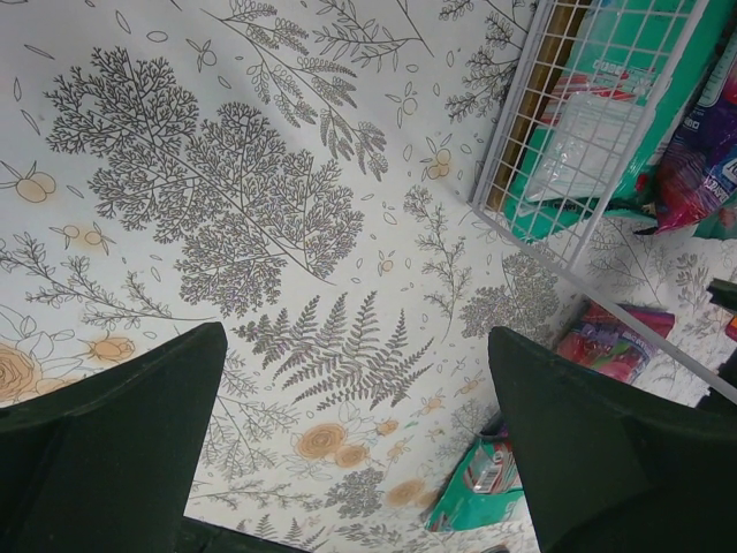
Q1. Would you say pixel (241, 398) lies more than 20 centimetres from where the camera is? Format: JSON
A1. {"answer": true}

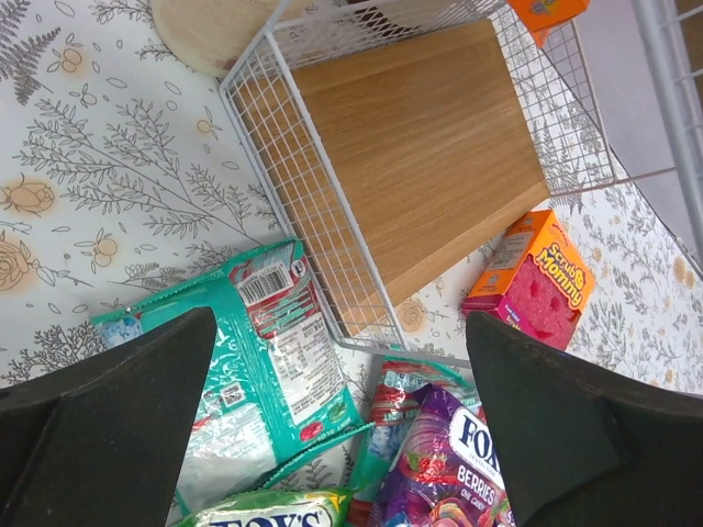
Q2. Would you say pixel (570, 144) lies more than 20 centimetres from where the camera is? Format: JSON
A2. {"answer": true}

